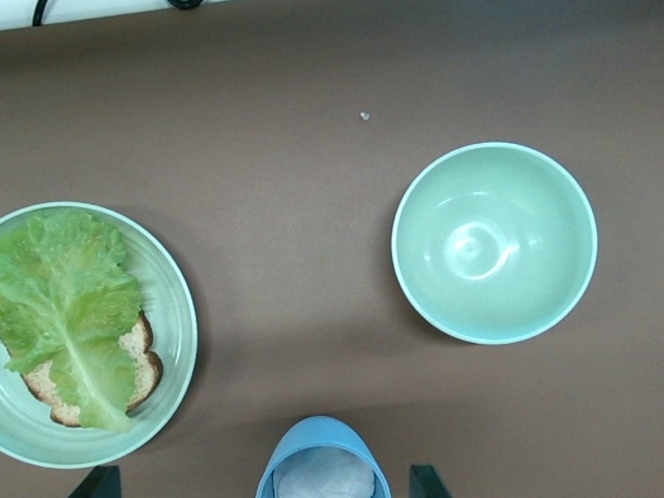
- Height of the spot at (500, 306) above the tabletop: 2 cm
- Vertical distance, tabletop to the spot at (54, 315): 4 cm
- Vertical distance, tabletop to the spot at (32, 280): 4 cm
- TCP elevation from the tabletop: 22 cm
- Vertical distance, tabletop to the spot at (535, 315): 4 cm
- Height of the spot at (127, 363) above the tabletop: 3 cm
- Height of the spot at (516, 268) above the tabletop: 2 cm
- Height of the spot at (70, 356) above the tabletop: 4 cm
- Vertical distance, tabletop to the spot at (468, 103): 0 cm
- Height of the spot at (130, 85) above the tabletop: 0 cm
